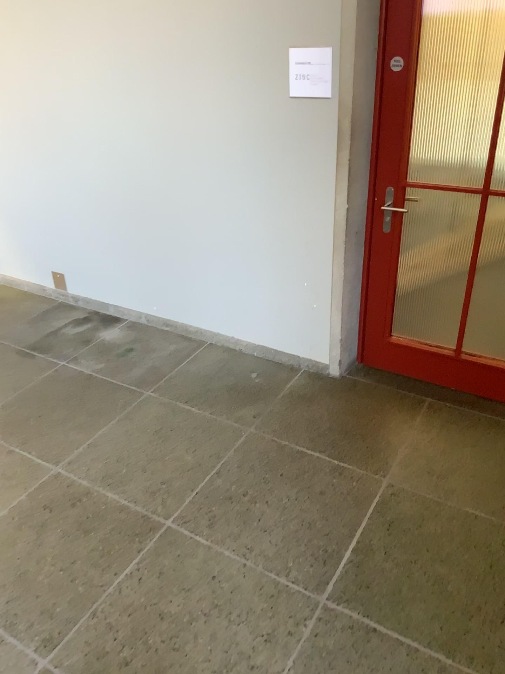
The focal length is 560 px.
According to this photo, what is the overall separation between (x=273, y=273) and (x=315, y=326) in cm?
38

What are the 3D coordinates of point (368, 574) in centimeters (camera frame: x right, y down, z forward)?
(44, 93, 213)

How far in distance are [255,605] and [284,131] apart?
2.11 metres

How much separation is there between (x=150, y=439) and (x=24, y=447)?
64 centimetres

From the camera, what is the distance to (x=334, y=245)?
283 centimetres

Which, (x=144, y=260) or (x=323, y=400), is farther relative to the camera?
(x=144, y=260)

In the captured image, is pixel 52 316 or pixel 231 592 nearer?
pixel 231 592

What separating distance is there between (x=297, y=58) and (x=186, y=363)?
1805mm

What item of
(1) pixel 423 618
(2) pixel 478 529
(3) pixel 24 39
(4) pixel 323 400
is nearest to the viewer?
(1) pixel 423 618

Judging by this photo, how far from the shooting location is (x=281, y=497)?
248cm

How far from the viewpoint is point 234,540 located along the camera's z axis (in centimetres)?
229

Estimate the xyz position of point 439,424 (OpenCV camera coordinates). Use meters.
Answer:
(0.96, 0.48, 2.85)

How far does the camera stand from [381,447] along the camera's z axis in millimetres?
2721

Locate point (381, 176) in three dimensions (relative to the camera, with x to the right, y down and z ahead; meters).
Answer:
(0.64, -0.76, 2.77)

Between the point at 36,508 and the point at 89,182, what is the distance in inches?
82.3

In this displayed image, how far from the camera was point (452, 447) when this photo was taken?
2.69 meters

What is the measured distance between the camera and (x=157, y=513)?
7.99 ft

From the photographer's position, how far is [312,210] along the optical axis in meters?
2.86

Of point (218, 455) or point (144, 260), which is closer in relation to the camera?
point (218, 455)

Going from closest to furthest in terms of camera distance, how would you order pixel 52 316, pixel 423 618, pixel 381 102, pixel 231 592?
pixel 423 618, pixel 231 592, pixel 381 102, pixel 52 316

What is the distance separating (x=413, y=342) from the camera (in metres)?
3.10

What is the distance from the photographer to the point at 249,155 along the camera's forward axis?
2916mm

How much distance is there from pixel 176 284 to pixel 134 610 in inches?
81.9
